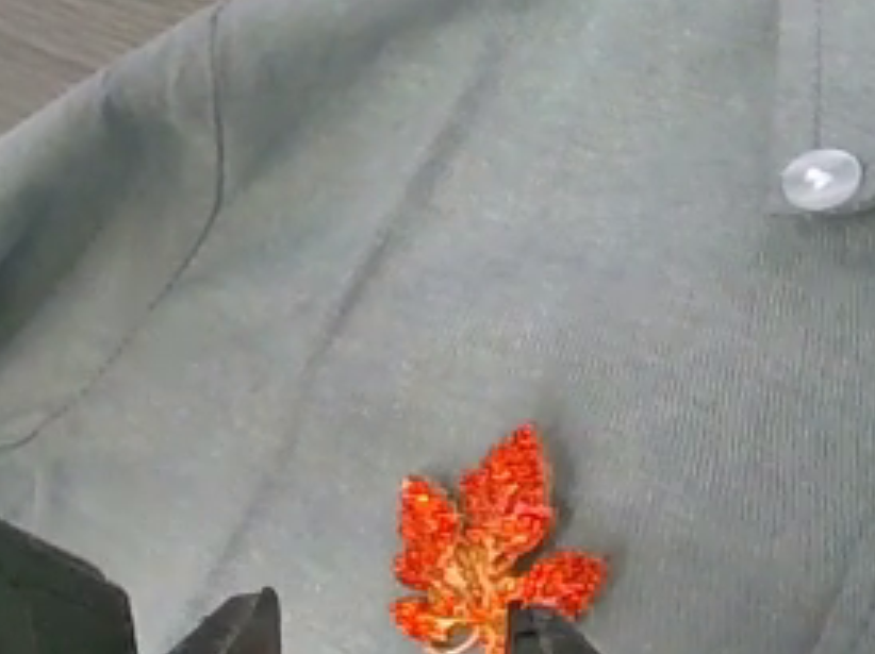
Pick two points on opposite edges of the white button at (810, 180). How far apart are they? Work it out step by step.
Actual span ≈ 1.2 cm
Edge pixels: (780, 180), (860, 180)
Apparent span = 860 - 780 = 80 px
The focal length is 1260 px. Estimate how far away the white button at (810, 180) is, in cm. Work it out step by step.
Depth = focal length * actual span / apparent span = 1260 * 1.2 / 80 = 18.9 cm
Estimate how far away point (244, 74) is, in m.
0.27
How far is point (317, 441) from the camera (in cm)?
25.9
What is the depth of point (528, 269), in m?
0.24
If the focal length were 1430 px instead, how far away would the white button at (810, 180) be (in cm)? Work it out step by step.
Depth = focal length * actual span / apparent span = 1430 * 1.2 / 80 = 21.4 cm
